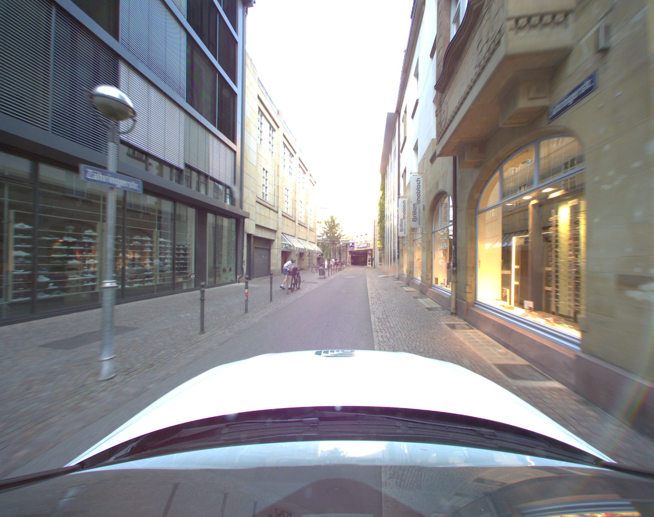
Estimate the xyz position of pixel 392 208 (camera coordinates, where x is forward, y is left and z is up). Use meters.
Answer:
(21.24, -5.33, 4.14)

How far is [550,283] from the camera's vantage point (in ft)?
12.2

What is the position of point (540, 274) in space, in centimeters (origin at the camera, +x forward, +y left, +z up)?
(424, -362, -30)

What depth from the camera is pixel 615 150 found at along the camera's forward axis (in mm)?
2333

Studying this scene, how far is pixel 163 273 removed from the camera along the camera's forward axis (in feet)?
30.8

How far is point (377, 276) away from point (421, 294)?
34.6 feet

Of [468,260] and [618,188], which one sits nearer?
[618,188]

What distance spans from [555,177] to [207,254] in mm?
12356

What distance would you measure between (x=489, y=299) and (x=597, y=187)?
152 inches

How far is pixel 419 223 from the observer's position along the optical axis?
10251mm

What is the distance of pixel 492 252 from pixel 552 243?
2138 millimetres

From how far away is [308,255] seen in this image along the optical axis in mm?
31745

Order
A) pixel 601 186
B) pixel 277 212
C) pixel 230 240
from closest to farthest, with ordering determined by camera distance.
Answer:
pixel 601 186, pixel 230 240, pixel 277 212

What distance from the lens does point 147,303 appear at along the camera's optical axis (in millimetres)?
7817

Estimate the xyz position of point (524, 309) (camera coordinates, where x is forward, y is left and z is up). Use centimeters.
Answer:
(420, -331, -89)

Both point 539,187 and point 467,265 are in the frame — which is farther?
point 467,265

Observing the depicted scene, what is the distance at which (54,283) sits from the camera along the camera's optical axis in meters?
7.28

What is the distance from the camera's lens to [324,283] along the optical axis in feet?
52.5

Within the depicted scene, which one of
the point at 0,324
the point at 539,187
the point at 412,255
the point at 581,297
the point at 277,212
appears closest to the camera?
the point at 581,297

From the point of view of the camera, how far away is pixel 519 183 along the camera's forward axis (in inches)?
249

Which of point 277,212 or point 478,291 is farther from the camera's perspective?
point 277,212

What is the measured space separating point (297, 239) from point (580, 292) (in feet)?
82.1

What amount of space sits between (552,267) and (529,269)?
58cm
